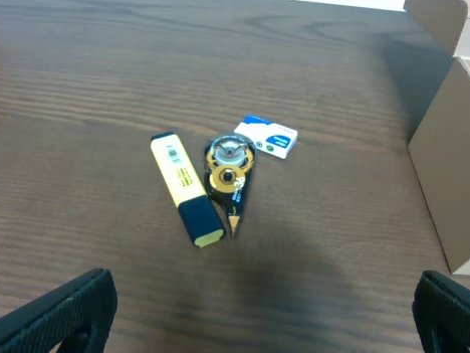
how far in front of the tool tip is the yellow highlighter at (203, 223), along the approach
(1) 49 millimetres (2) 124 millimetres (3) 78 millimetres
(2) 124 millimetres
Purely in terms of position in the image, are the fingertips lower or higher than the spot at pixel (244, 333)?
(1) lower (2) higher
(2) higher
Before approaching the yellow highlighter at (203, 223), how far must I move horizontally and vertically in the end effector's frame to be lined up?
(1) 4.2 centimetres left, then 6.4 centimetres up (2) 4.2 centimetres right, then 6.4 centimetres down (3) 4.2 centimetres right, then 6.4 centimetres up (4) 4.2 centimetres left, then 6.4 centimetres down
(4) 4.2 centimetres left, then 6.4 centimetres down
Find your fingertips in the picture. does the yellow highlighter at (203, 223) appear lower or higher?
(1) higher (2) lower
(1) higher
